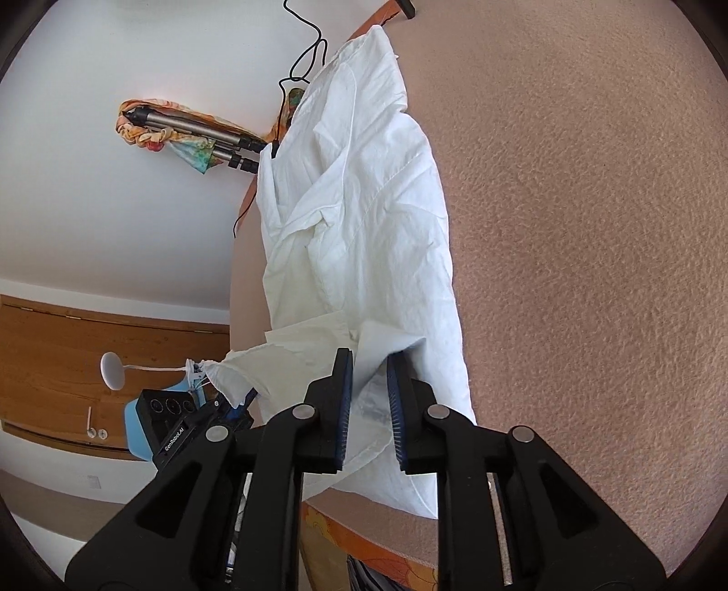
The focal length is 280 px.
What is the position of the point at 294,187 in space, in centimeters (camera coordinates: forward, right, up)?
(28.6, -7.6, 10.8)

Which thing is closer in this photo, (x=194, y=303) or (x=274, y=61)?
(x=274, y=61)

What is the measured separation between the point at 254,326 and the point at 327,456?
403 millimetres

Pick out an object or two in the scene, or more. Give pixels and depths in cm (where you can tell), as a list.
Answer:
- white lamp (112, 371)
- cover (592, 227): 8.5 cm
- black cable (310, 50)

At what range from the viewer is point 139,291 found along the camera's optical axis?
3.377ft

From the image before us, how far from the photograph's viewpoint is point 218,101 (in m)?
0.378

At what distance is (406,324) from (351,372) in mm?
41

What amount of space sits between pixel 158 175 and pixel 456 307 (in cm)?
70.0

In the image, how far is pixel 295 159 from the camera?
284 mm

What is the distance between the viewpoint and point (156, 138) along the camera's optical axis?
0.336 m

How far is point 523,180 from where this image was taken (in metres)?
0.113

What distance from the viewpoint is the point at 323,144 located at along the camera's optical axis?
0.222 meters

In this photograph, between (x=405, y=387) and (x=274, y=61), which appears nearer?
(x=405, y=387)

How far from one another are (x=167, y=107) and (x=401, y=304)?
51.6 centimetres

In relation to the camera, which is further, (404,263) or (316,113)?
(316,113)

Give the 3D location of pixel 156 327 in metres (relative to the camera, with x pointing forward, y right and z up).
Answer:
(1.409, -1.313, -0.254)

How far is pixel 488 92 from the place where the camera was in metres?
0.128

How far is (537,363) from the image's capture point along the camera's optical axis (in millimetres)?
101
